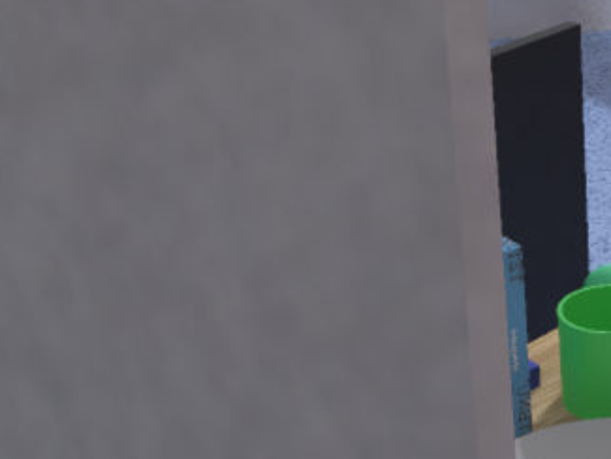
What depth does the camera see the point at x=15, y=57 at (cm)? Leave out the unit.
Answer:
79
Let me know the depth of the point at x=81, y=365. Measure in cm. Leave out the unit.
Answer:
85
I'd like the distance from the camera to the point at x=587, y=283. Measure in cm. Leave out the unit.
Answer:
148
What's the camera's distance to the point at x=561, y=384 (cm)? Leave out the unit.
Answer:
137
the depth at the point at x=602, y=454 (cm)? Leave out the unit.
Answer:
127
